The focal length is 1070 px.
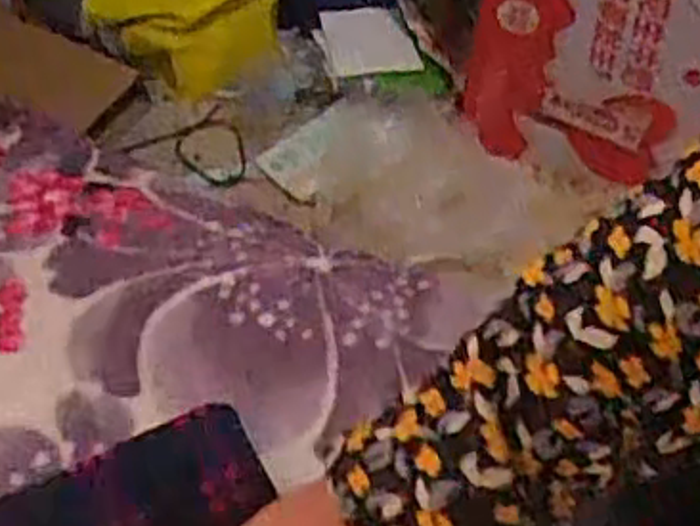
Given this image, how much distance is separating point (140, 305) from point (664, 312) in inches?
10.84

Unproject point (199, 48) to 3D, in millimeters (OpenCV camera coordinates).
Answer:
(-160, -229, 1140)

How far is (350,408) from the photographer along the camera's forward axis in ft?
1.697

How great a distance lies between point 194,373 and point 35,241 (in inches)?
4.43

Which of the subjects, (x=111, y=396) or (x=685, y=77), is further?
(x=685, y=77)

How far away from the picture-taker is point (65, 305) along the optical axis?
52.3 centimetres

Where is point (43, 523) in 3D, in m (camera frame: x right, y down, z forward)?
(-0.123, 0.104, 0.450)

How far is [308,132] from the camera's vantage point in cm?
108.9

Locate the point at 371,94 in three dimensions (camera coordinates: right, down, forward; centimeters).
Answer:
(2.2, -17.1, 108.0)

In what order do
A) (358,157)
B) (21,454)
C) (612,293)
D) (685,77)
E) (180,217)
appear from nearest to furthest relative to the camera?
1. (612,293)
2. (21,454)
3. (180,217)
4. (685,77)
5. (358,157)

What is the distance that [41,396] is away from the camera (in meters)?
0.498

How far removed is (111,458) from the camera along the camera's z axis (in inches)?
17.96

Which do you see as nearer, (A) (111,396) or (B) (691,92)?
(A) (111,396)

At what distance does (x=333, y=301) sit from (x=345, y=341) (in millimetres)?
23

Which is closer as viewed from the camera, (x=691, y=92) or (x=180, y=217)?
(x=180, y=217)

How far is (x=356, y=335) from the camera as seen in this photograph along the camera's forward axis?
1.737 feet

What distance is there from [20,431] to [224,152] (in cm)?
61.2

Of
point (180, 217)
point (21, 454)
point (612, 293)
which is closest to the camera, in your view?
point (612, 293)

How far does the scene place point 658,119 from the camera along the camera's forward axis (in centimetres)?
100.1

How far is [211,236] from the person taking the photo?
0.556m

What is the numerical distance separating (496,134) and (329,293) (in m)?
0.583

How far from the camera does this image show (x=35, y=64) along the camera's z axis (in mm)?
1017

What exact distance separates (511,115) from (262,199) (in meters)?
0.264
